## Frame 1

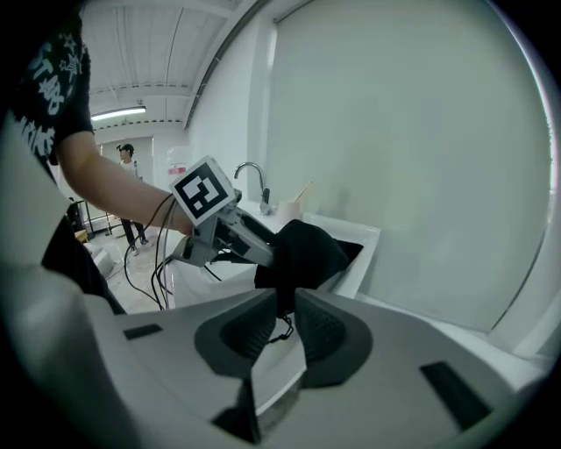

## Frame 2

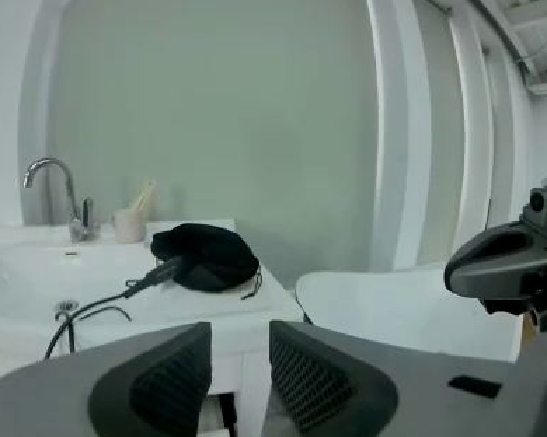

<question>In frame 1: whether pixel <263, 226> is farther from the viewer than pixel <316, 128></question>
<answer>no</answer>
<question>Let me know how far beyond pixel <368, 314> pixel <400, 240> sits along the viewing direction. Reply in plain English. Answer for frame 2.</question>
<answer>It's 307 millimetres farther away.</answer>
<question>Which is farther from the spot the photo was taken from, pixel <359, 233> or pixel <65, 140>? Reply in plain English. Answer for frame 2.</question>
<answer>Farther: pixel <359, 233></answer>
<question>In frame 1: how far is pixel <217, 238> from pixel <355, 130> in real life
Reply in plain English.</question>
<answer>Roughly 633 millimetres.</answer>
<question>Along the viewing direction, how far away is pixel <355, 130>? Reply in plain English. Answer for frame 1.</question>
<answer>Somewhere near 450 millimetres.</answer>
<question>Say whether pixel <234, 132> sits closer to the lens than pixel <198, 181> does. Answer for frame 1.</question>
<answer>no</answer>
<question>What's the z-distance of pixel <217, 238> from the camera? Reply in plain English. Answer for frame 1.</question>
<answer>175 millimetres or so.</answer>
